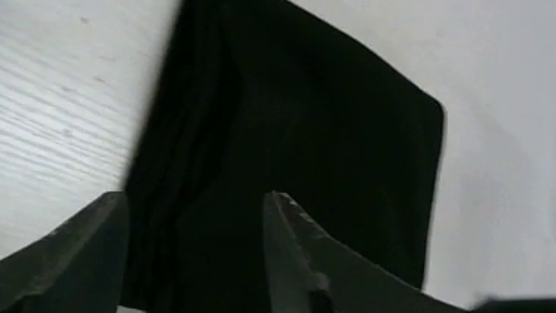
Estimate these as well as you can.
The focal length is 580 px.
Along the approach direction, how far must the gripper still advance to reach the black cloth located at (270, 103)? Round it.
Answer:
Around 12 centimeters.
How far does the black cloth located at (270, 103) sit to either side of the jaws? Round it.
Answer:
Right: 4 centimeters.
